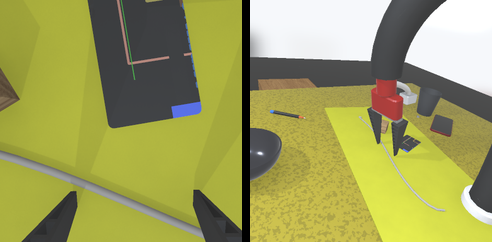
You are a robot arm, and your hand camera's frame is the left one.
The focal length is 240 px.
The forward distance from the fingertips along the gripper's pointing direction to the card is 2.2cm.
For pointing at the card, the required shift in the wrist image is up.
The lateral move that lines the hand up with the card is 0.4cm to the right.
